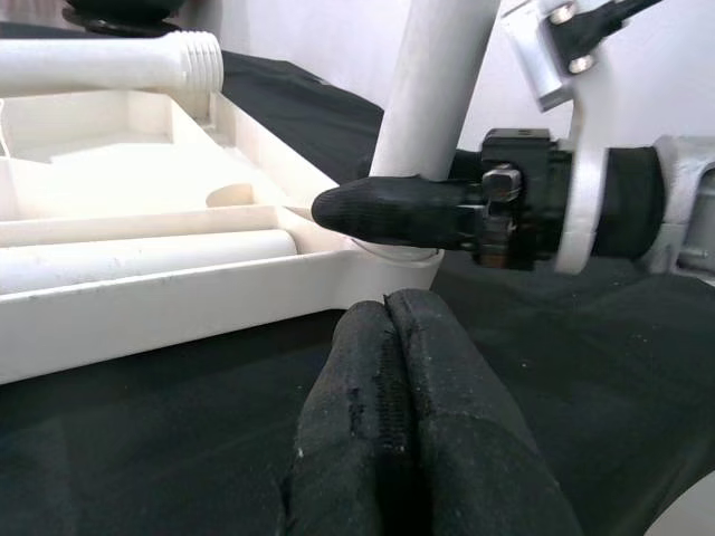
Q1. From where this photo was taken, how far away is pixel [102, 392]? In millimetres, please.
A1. 189 mm

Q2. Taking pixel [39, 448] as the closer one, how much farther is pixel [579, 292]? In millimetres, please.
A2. 184 mm

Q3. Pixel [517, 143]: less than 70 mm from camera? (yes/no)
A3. no

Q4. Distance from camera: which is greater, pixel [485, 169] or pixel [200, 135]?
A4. pixel [200, 135]

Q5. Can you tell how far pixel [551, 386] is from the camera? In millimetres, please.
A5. 249 mm

